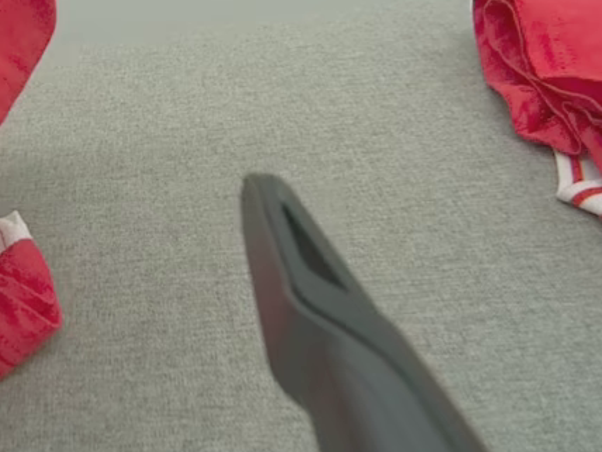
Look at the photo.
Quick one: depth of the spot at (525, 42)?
approx. 327 mm
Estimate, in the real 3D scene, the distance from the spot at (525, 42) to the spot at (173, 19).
approx. 476 mm
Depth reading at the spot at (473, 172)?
approx. 302 mm
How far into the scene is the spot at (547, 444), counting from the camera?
approx. 217 mm
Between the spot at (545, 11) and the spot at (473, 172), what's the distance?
approx. 86 mm
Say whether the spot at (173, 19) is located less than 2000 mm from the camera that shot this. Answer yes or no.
yes
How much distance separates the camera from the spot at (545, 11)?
approx. 333 mm
